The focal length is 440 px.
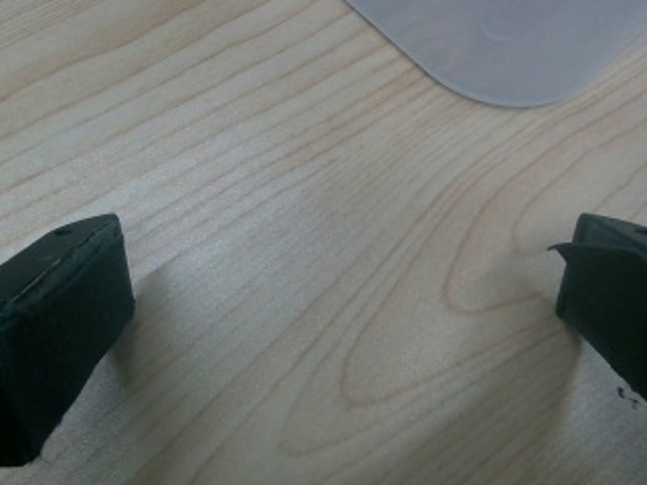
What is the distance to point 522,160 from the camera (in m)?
0.116

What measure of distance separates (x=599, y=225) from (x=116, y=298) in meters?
0.091

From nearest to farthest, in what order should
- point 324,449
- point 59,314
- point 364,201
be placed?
point 59,314
point 324,449
point 364,201

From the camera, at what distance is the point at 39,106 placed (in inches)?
4.60

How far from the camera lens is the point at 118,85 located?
120 mm

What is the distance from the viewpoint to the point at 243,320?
0.323 feet

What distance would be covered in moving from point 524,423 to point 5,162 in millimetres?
139

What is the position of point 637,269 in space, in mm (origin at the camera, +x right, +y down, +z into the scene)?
(50, 4, 70)

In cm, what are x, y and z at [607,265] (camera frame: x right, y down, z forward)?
(4.9, 0.4, 7.6)

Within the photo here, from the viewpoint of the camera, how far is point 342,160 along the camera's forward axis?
0.114 meters

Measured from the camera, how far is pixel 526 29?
0.132 m

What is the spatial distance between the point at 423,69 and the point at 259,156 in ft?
0.176

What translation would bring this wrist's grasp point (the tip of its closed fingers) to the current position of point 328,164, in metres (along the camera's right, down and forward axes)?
(-0.006, -0.022, 0.002)

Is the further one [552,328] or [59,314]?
[552,328]

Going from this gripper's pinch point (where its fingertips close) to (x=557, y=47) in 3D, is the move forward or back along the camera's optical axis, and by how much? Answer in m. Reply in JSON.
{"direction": "forward", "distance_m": 0.018}

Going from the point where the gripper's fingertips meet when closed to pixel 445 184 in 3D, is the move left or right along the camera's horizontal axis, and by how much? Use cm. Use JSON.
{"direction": "right", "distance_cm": 2.4}

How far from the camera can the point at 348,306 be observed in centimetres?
10.0

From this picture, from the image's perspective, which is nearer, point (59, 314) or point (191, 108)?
point (59, 314)

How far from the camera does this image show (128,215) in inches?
4.20

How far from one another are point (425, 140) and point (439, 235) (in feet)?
0.089

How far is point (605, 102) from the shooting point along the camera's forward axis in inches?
4.89

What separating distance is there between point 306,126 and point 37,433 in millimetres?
89

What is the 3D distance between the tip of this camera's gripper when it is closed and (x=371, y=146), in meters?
0.028

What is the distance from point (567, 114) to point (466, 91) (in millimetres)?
28

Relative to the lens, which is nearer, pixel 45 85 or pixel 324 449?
pixel 324 449

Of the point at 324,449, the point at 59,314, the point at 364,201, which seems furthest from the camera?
the point at 364,201

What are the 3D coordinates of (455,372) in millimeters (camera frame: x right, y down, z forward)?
(29, 28, 96)
